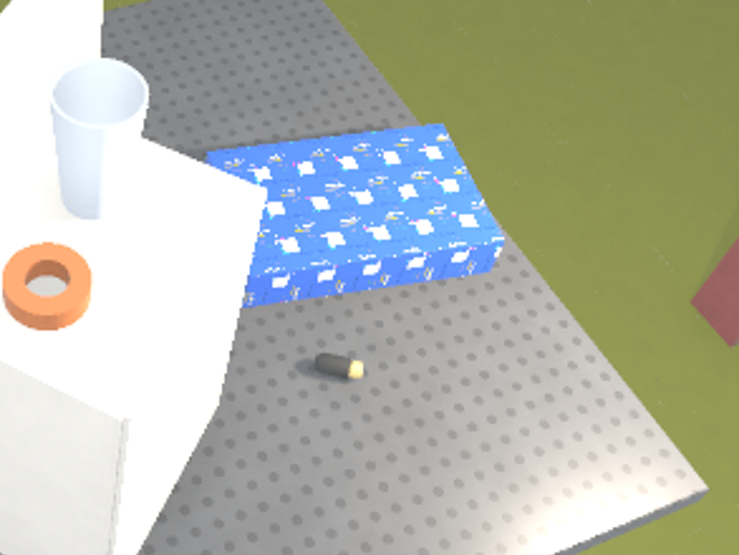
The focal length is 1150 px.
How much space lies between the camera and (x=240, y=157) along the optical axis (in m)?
1.27

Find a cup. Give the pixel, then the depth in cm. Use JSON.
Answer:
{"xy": [92, 147], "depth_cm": 76.1}

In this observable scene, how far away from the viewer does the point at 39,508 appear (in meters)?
0.90

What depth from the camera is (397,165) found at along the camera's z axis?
4.307ft

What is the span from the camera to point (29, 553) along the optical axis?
3.193 ft

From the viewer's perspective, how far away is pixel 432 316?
4.163 ft

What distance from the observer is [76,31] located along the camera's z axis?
1.12 metres

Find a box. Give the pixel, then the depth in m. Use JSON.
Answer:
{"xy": [361, 213], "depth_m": 1.259}

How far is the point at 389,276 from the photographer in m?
1.26

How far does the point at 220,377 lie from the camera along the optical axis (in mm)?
1078
